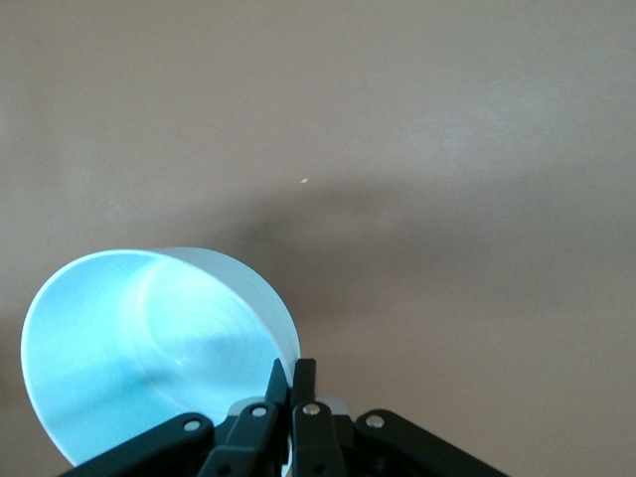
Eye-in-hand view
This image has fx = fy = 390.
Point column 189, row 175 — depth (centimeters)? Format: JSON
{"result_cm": 37.4}

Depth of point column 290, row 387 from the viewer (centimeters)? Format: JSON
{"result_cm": 13.8}

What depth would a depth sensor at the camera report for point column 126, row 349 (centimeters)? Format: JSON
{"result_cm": 19.8}

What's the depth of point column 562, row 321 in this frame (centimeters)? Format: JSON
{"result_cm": 33.5}

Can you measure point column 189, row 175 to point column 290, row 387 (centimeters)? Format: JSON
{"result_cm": 28.8}

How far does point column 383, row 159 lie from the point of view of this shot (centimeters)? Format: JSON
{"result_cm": 33.9}

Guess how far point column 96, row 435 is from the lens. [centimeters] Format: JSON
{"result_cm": 17.6}

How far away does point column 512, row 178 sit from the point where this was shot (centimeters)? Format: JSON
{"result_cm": 32.2}

